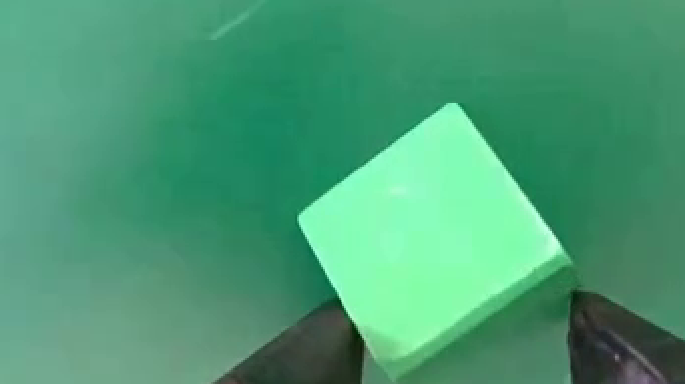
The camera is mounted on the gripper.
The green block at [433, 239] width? About 3.0 cm
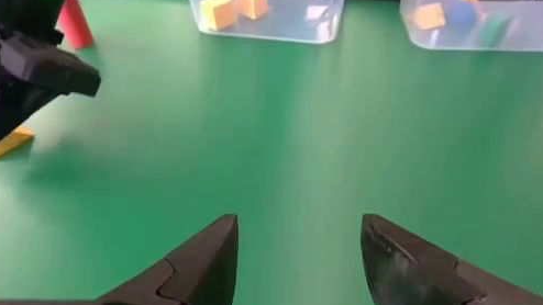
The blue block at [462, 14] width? About 3.2 cm
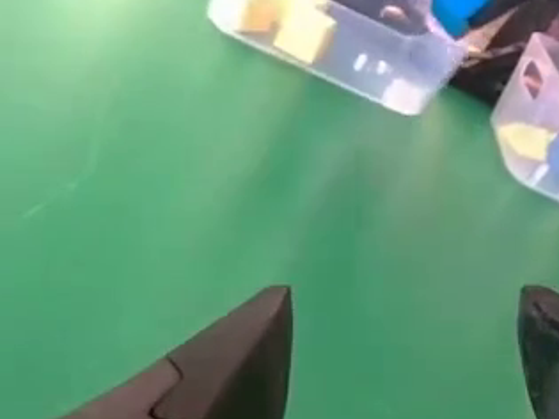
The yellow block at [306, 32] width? About 3.6 cm
